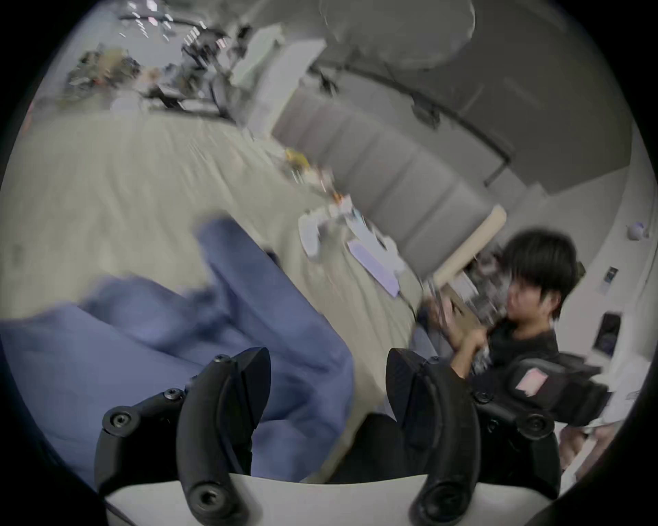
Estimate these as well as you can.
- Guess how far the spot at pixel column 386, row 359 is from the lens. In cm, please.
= 31
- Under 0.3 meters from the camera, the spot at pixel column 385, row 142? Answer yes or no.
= No
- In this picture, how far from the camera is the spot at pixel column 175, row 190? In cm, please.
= 27
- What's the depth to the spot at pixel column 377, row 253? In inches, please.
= 24
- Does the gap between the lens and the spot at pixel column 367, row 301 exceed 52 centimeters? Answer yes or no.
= No
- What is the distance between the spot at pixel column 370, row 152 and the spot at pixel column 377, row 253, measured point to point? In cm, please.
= 40
